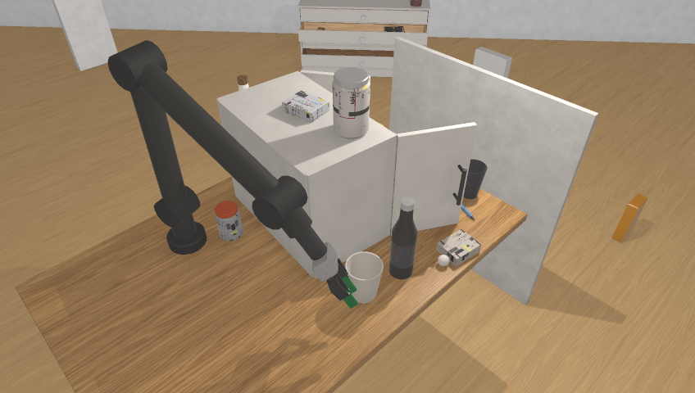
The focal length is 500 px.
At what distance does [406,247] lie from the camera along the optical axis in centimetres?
115.8

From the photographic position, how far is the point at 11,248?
7.192 feet

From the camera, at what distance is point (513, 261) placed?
1.887 meters

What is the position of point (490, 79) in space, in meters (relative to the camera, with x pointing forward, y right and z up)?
(1.591, 0.458, 0.374)

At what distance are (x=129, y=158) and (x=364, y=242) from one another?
190.4 cm

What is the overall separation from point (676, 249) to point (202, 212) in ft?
6.598

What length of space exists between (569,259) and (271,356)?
154.3cm

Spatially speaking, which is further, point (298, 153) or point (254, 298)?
point (254, 298)

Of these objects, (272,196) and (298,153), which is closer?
(272,196)

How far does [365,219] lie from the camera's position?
4.055 feet

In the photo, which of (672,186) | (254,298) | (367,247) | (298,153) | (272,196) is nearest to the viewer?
(272,196)

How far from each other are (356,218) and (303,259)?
16.7 centimetres

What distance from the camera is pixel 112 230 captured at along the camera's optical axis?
2277 millimetres

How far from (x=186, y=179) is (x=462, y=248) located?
5.659 ft

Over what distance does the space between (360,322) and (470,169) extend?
1.943 ft

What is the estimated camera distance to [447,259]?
4.094ft

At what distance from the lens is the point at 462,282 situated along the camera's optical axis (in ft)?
6.689

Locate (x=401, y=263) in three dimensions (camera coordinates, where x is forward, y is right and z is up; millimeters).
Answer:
(1194, 129, -161)

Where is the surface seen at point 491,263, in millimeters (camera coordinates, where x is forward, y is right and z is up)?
(1981, 574, -266)

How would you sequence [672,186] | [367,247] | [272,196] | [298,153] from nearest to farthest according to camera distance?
[272,196] → [298,153] → [367,247] → [672,186]

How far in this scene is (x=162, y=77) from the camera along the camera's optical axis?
0.975m

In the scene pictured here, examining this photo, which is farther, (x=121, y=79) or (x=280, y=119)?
(x=280, y=119)

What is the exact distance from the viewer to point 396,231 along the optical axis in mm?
1147
